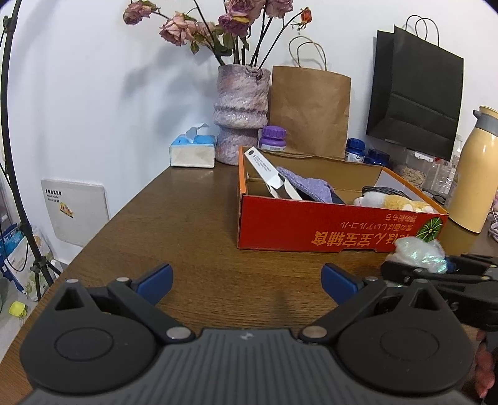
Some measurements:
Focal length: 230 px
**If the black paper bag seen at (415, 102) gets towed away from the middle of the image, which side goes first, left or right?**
Right

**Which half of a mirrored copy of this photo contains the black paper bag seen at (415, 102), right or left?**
Left

